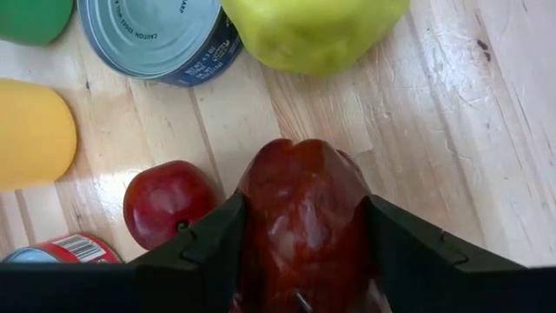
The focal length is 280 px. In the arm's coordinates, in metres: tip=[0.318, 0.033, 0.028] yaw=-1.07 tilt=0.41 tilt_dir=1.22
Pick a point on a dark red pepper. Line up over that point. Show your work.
Dark red pepper: at (306, 257)
Spot straight below the gripper: (305, 206)
Offset right in the image ≈ 0.005 m
Offset up in the image ≈ -0.010 m
Image right, in the arm's axes = (cos(yaw), sin(yaw)) = (cos(-1.07), sin(-1.07)) = (0.480, -0.877)
Image up, in the arm's axes = (-sin(yaw), cos(yaw)) = (0.877, 0.480)
Move = offset right * image right + offset up * image up = 0.005 * (0.480, -0.877) + (-0.010) * (0.877, 0.480) = (-0.006, -0.009) m
Goal = tip + move = (0.318, 0.033) + (-0.006, -0.009) = (0.312, 0.024) m
Distance to move = sqrt((-0.006)^2 + (-0.009)^2) = 0.011 m
Lined up already (within 0.02 m)? 0.011 < 0.02, so yes
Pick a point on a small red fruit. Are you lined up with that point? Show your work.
Small red fruit: at (170, 196)
Spot straight below the gripper: (305, 206)
Offset right in the image ≈ -0.067 m
Offset up in the image ≈ -0.002 m
Image right, in the arm's axes = (cos(yaw), sin(yaw)) = (cos(-1.07), sin(-1.07)) = (0.480, -0.877)
Image up, in the arm's axes = (-sin(yaw), cos(yaw)) = (0.877, 0.480)
Move = offset right * image right + offset up * image up = -0.067 * (0.480, -0.877) + (-0.002) * (0.877, 0.480) = (-0.034, 0.058) m
Goal = tip + move = (0.318, 0.033) + (-0.034, 0.058) = (0.284, 0.091) m
Distance to move = sqrt((-0.034)^2 + 0.058^2) = 0.067 m
Lined up (within 0.02 m)? 0.067 >= 0.02, so no
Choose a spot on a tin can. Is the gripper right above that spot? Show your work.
Tin can: at (167, 42)
Spot straight below the gripper: (305, 206)
Offset right in the image ≈ -0.073 m
Offset up in the image ≈ 0.073 m
Image right, in the arm's axes = (cos(yaw), sin(yaw)) = (cos(-1.07), sin(-1.07)) = (0.480, -0.877)
Image up, in the arm's axes = (-sin(yaw), cos(yaw)) = (0.877, 0.480)
Move = offset right * image right + offset up * image up = -0.073 * (0.480, -0.877) + 0.073 * (0.877, 0.480) = (0.029, 0.099) m
Goal = tip + move = (0.318, 0.033) + (0.029, 0.099) = (0.347, 0.132) m
Distance to move = sqrt(0.029^2 + 0.099^2) = 0.103 m
Lined up (within 0.02 m)? 0.103 >= 0.02, so no
